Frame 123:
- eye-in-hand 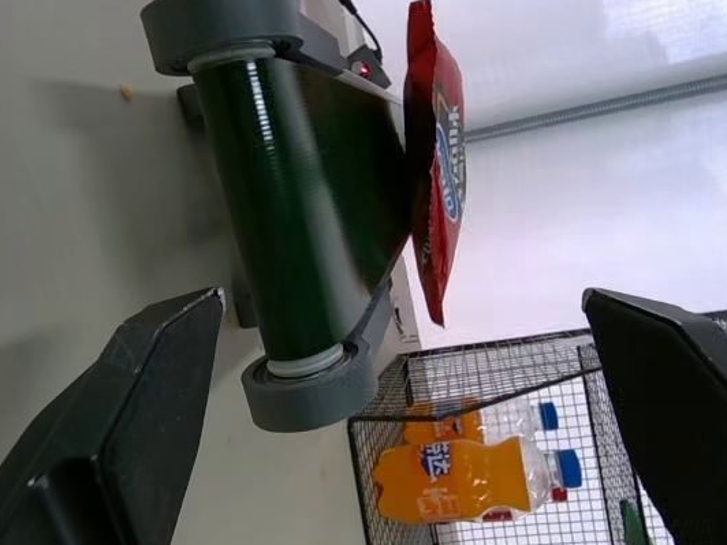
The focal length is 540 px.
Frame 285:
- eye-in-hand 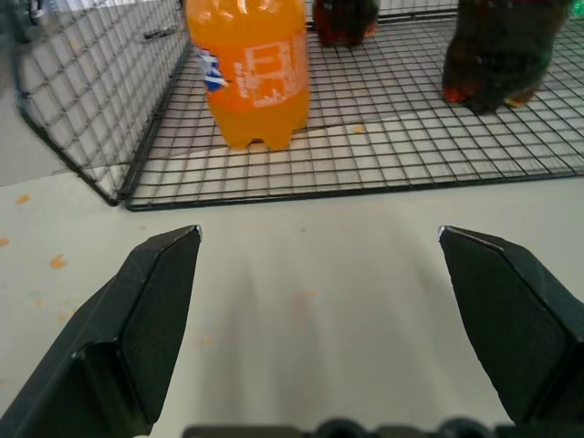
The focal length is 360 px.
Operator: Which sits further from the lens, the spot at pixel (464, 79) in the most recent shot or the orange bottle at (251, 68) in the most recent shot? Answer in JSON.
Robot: {"result": "spot at pixel (464, 79) in the most recent shot"}
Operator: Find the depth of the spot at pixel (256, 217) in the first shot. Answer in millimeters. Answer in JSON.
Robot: {"result_mm": 142}
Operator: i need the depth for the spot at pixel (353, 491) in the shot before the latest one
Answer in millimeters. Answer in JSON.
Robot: {"result_mm": 363}
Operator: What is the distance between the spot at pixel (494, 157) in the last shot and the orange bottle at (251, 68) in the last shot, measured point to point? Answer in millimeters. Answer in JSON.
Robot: {"result_mm": 141}
